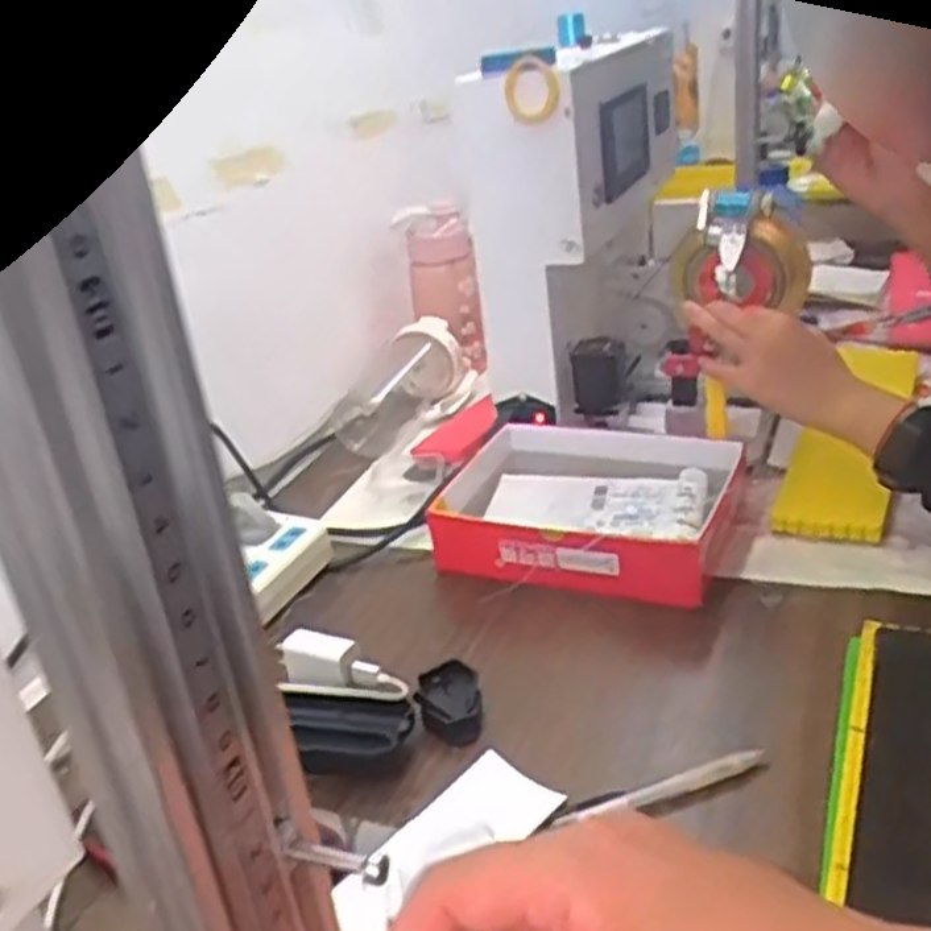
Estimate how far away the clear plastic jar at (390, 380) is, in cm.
105.6
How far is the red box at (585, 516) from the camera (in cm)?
79.6
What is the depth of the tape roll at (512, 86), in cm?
80.2
